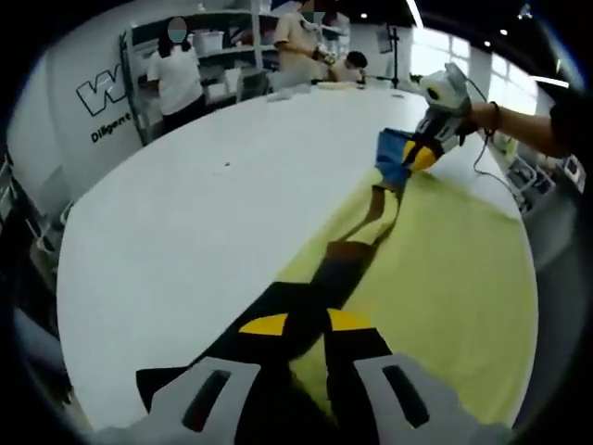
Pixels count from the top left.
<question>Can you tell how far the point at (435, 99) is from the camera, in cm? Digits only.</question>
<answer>20.8</answer>
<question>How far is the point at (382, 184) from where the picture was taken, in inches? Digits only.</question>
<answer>10.2</answer>
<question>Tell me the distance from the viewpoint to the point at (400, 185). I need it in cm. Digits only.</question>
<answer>26.5</answer>
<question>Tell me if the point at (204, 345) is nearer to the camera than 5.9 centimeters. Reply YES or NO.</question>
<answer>NO.</answer>
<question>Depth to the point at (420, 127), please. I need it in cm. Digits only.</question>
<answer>26.2</answer>
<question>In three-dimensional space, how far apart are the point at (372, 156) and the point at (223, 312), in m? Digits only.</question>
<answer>0.352</answer>
